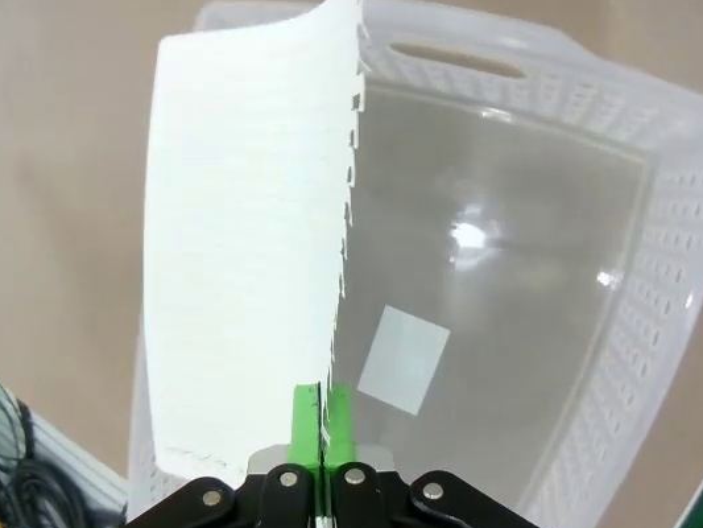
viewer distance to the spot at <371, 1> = 155 millimeters
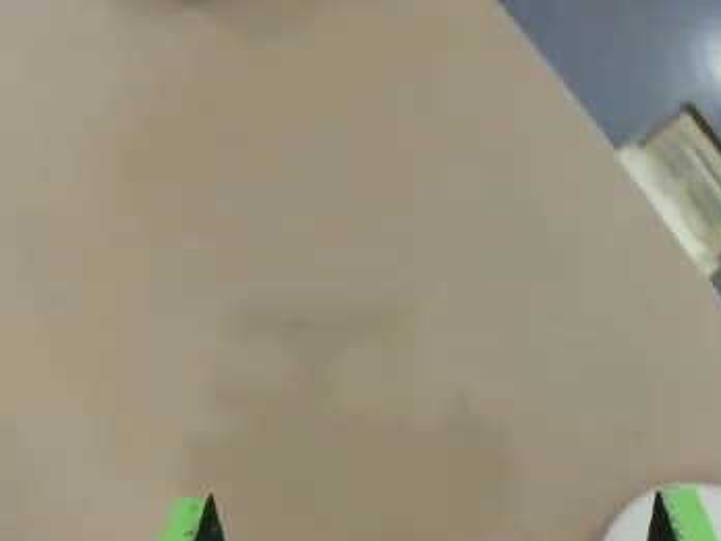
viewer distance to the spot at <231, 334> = 374 millimeters
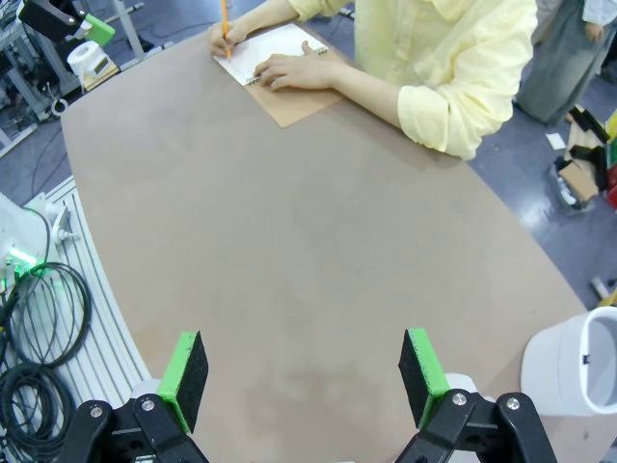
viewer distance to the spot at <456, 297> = 464 millimeters
